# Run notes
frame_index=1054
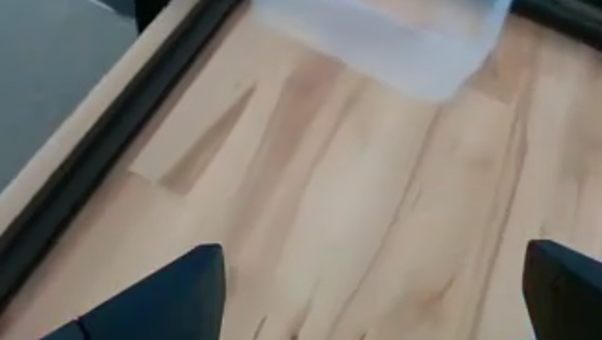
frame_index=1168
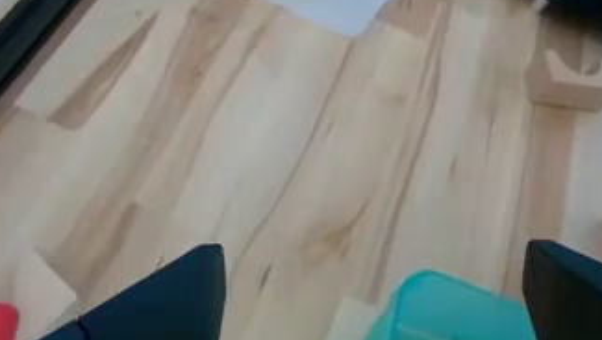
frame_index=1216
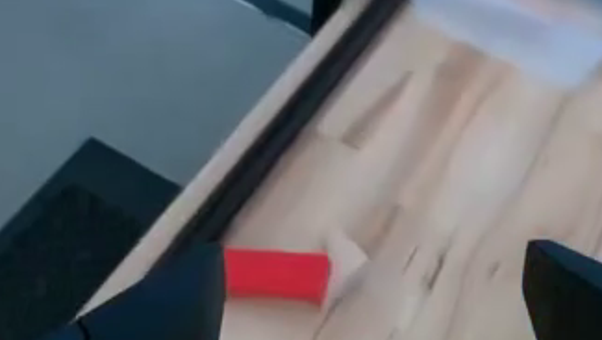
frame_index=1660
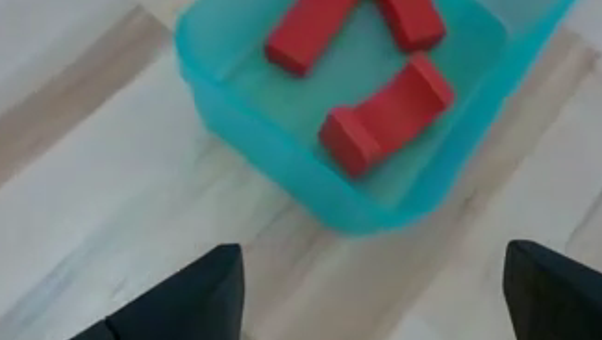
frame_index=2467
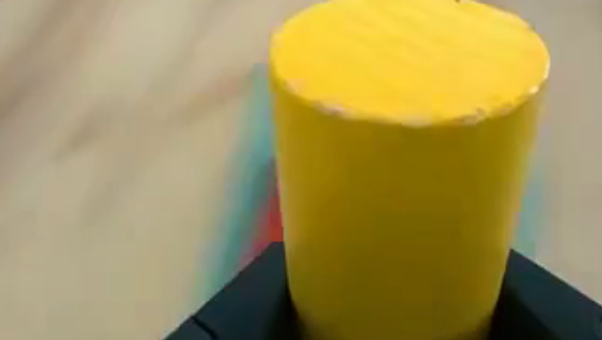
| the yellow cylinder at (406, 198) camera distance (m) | 0.064 |
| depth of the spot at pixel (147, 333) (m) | 0.271 |
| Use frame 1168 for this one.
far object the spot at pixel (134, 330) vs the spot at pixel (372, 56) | spot at pixel (372, 56) |
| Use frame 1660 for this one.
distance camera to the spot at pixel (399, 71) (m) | 0.304 |
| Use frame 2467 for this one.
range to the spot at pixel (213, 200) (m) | 0.319 |
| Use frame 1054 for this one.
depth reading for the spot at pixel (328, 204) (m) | 0.392 |
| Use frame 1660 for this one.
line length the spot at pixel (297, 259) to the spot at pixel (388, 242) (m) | 0.046 |
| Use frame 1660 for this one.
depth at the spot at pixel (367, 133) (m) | 0.275 |
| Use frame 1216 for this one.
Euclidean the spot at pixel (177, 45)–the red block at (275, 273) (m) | 1.386 |
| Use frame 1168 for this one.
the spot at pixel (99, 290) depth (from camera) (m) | 0.316 |
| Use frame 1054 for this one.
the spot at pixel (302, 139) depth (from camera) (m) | 0.416 |
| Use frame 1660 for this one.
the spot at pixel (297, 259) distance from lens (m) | 0.284 |
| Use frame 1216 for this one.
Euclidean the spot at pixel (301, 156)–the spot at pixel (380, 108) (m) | 0.085 |
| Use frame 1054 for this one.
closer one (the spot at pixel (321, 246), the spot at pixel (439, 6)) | spot at pixel (321, 246) |
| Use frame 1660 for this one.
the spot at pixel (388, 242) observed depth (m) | 0.294 |
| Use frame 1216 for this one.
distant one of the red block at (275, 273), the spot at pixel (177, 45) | spot at pixel (177, 45) |
